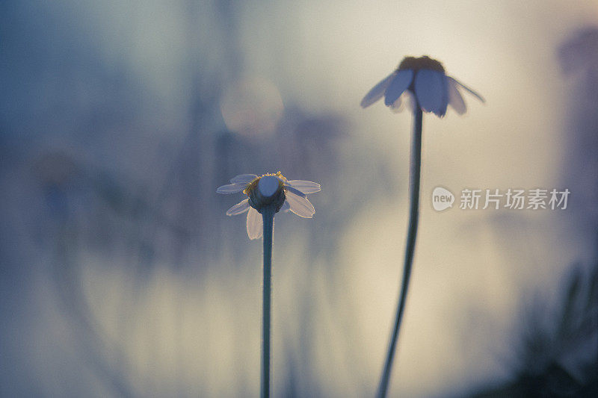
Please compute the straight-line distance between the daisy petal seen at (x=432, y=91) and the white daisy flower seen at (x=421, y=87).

around 2 mm

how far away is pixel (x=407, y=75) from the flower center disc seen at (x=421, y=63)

around 3 mm

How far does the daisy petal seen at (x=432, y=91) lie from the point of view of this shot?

around 78 mm

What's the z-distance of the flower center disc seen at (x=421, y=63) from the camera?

around 82 mm

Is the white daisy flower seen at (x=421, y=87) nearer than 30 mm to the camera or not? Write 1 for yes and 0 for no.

0

